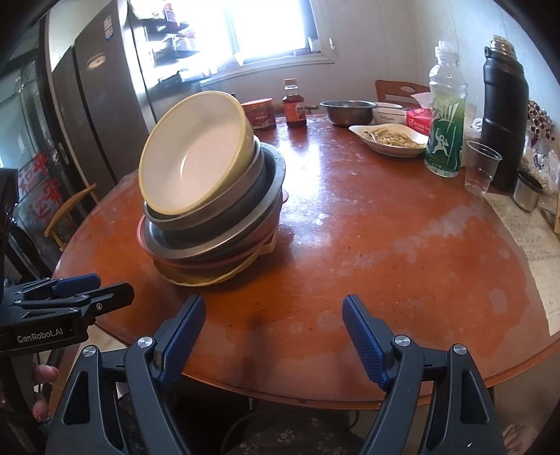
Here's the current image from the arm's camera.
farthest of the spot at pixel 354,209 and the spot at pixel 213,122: the spot at pixel 354,209
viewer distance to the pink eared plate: not in frame
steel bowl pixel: 346,112
